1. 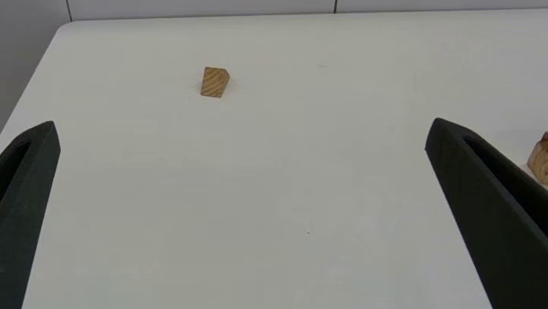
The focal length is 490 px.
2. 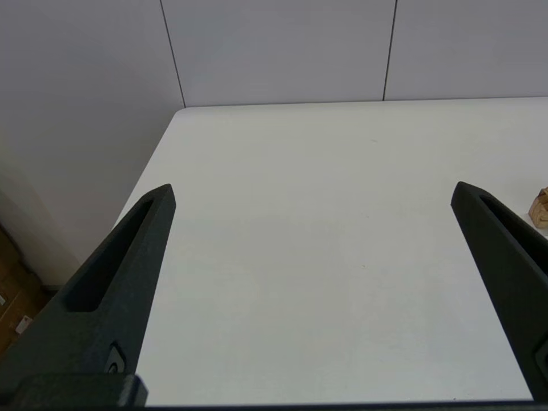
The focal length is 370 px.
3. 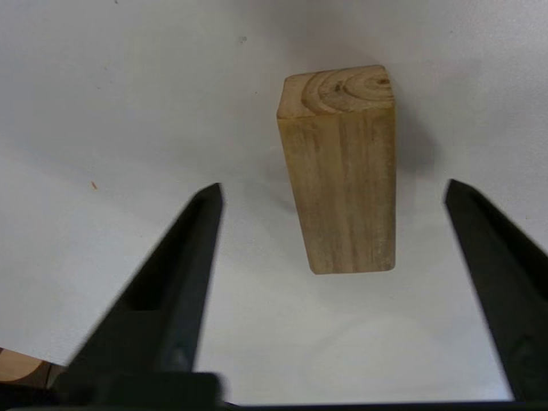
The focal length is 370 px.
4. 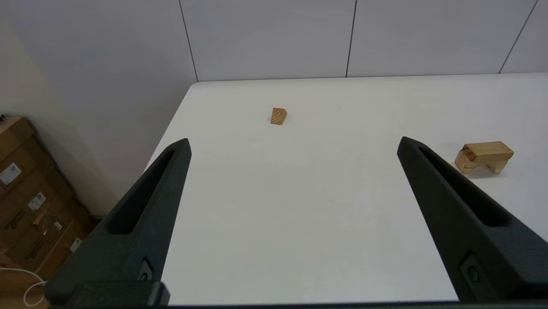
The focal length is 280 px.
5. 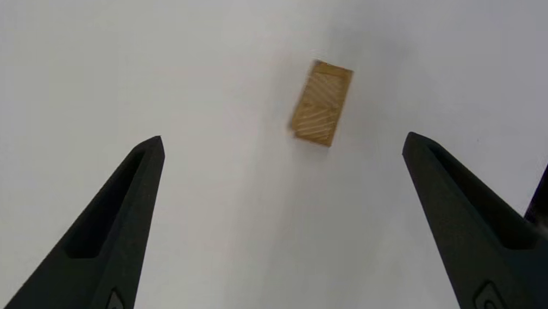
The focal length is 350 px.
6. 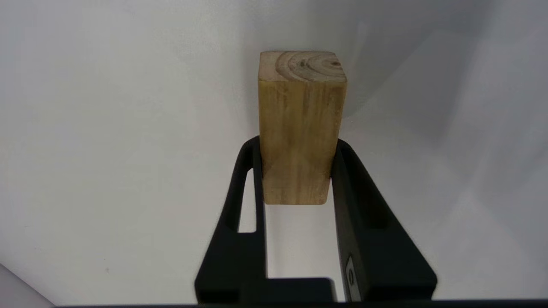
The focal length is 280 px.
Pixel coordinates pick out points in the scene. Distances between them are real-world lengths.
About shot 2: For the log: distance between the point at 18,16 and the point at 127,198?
16.3 inches

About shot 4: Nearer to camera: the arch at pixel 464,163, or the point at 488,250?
the point at 488,250

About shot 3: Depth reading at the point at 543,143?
4.6 inches

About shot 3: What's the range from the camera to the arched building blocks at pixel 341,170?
3.9 inches

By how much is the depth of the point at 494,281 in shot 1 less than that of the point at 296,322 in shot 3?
3.8 inches

